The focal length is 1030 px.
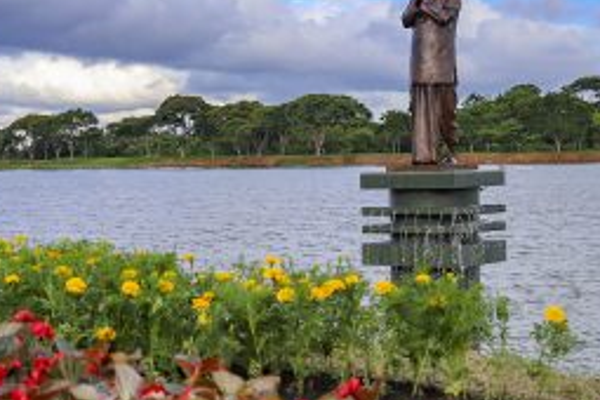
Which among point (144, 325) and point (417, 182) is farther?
point (417, 182)

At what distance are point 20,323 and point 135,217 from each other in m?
27.9

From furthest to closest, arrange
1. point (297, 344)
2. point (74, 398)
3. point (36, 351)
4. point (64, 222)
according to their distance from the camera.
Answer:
point (64, 222), point (297, 344), point (36, 351), point (74, 398)

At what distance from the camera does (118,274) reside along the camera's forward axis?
19.1ft

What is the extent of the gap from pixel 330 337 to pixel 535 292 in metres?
10.4

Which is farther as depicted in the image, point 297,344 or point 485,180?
point 485,180

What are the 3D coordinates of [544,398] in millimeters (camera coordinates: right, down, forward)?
(1430, 1166, 6079)

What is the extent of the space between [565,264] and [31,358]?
52.8ft

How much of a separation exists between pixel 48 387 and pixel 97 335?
1.65 metres

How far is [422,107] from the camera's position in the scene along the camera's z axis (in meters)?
10.9

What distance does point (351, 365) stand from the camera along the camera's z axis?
6.20 meters

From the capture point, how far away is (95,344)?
18.2 ft

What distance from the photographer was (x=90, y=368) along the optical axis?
13.2 ft

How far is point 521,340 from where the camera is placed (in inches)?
417

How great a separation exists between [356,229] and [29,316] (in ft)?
71.2

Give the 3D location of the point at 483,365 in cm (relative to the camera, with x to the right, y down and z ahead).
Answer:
(124, 112, 701)

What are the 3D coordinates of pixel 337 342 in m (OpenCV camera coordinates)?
(0.21, 0.81, 5.82)

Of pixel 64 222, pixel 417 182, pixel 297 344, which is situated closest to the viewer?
pixel 297 344

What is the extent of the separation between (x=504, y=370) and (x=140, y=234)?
19.4 meters

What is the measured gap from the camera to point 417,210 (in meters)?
10.4

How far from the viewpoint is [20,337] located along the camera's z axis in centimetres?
431

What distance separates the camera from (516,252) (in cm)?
2158

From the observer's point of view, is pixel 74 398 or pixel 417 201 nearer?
pixel 74 398
